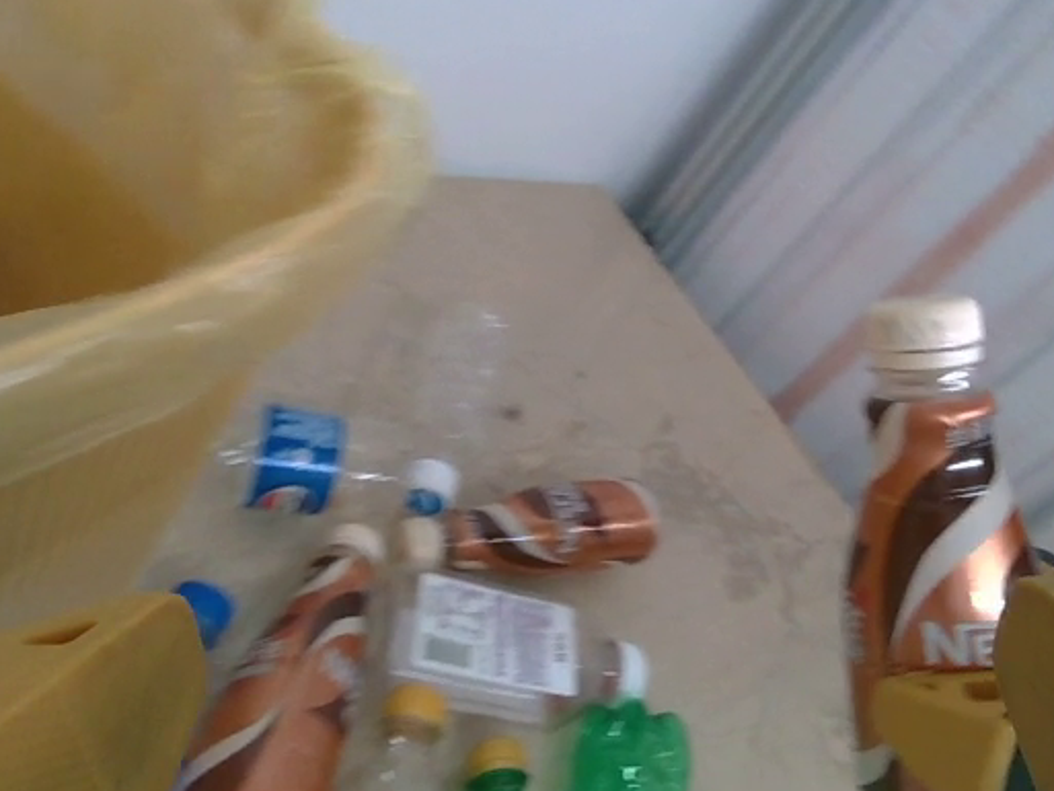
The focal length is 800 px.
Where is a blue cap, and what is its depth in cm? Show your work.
Position in the image: (210, 600)
Endpoints: (196, 582), (223, 633)
Size in the image = √((223 - 196)² + (633 - 582)²) = 58 px
Physical size ≈ 2.6 cm
Depth = focal length · physical size / size in the image = 800 · 2.6 / 58 = 35.9 cm
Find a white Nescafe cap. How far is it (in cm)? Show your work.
Position in the image: (927, 331)
Endpoints: (866, 332), (983, 332)
Size in the image = 983 - 866 = 117 px
Physical size ≈ 3.2 cm
Depth = focal length · physical size / size in the image = 800 · 3.2 / 117 = 21.9 cm
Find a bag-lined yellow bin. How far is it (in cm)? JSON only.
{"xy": [173, 167], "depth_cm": 26.9}
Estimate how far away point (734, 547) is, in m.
0.64
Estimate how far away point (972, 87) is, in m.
0.72
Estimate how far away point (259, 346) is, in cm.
16.3
